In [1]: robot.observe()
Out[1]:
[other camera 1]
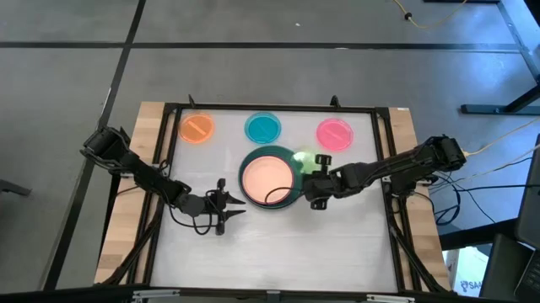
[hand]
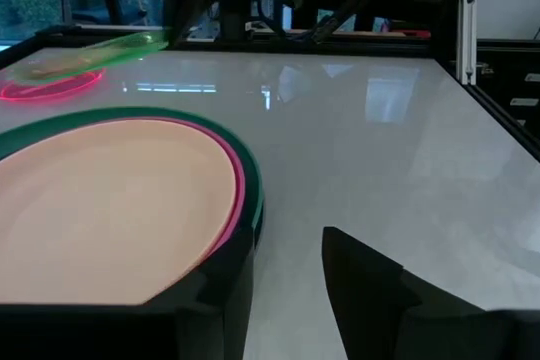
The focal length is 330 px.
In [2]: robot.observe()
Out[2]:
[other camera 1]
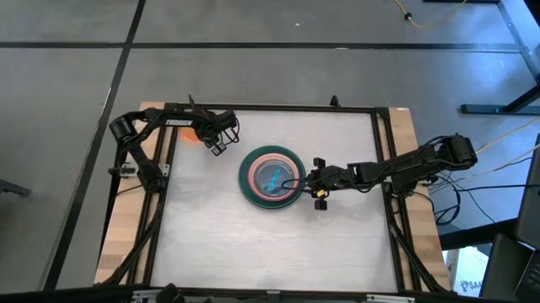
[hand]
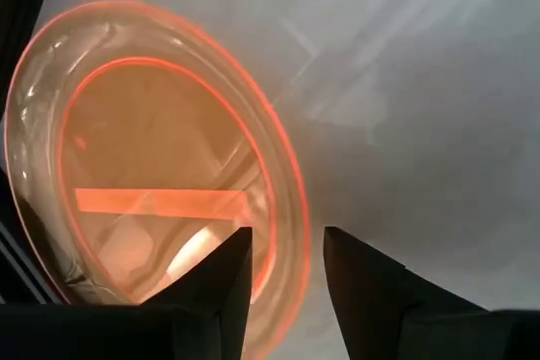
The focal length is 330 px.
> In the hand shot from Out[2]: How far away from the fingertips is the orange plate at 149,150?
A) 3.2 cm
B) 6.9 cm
B) 6.9 cm
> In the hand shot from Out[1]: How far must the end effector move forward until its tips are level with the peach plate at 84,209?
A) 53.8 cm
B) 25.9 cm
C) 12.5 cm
C) 12.5 cm
